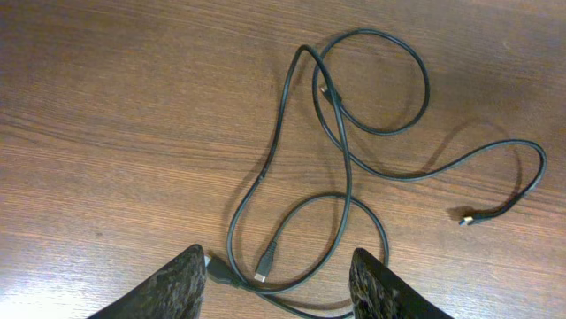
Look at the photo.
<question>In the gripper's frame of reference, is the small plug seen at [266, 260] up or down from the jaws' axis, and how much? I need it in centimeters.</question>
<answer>Down by 17.4 cm.</answer>
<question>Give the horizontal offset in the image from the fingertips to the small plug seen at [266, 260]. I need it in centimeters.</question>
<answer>Left by 1.9 cm.</answer>
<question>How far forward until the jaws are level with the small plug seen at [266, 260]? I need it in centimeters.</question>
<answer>17.2 cm.</answer>
